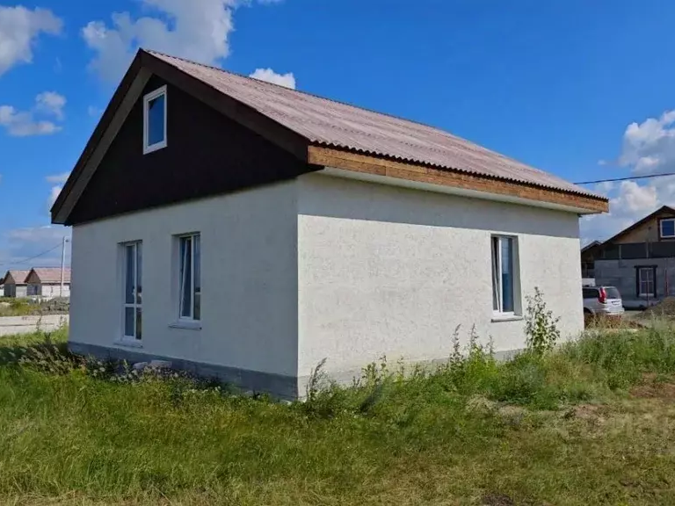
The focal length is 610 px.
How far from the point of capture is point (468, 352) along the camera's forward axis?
9966mm

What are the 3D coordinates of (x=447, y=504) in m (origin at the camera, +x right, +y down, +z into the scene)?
(0.84, 1.92, 4.68)

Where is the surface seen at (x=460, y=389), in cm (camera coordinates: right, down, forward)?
(171, 190, 850)

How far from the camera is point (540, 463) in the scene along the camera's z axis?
5587 millimetres

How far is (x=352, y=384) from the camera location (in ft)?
26.9

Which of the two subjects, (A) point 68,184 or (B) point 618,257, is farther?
(B) point 618,257

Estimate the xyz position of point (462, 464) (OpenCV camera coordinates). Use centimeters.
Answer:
(115, 194, 561)

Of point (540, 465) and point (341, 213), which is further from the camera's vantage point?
point (341, 213)

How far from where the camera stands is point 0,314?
3202 cm

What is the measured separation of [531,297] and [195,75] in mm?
7064

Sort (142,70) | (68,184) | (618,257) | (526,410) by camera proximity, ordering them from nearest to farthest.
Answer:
(526,410), (142,70), (68,184), (618,257)

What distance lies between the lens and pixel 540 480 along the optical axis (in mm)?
5101

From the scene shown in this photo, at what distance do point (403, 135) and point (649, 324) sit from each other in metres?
7.45

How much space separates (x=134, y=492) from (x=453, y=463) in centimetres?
279

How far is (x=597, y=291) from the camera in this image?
2390 cm

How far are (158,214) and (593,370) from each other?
779cm

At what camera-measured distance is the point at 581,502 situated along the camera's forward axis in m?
4.68

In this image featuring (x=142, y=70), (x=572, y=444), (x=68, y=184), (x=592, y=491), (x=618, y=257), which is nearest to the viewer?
(x=592, y=491)

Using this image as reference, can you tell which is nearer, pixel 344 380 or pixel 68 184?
pixel 344 380

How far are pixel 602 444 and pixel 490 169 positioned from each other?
5.48m

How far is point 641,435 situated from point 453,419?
197 cm

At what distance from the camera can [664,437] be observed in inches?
254

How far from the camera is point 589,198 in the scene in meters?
11.9
